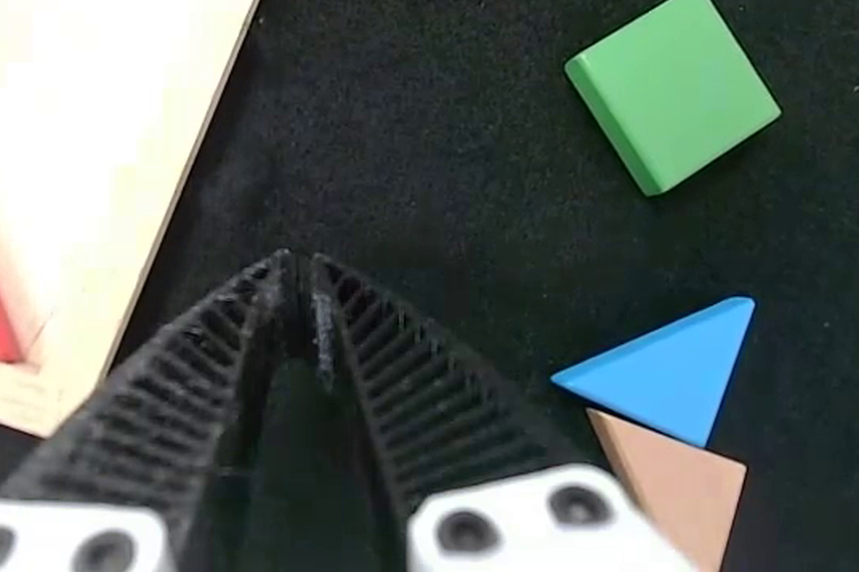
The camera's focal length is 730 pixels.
Question: how wide would u say the green square is
Round it. Use a full sentence.
Answer: Measured across, the green square comes to 4 centimetres.

Question: So how far away from us is the blue triangle in this picture? Round it. Use a full sentence.
Answer: The distance from the camera to the blue triangle is 15 centimetres.

Question: What's the camera's distance to the green square? Round it. Use a full sentence.
Answer: The camera is separated from the green square by 16 centimetres.

